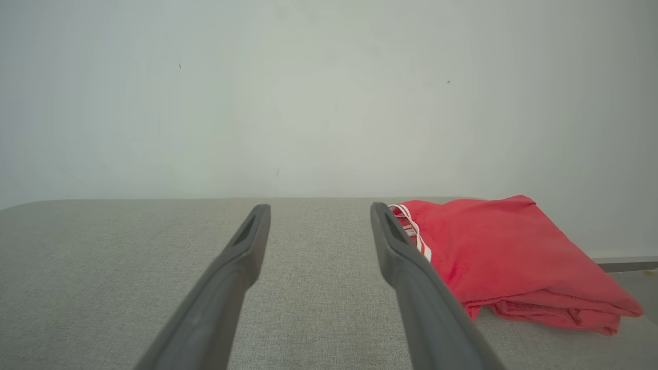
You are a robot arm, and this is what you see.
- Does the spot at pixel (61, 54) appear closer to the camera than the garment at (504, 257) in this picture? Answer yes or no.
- no
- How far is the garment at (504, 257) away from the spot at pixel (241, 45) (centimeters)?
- 55.7 cm
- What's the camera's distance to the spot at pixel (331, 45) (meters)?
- 0.490 m
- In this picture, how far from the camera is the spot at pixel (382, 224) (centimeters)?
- 10.0 cm
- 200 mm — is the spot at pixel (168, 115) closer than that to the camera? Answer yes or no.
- no
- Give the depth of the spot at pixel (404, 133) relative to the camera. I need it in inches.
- 22.1 in
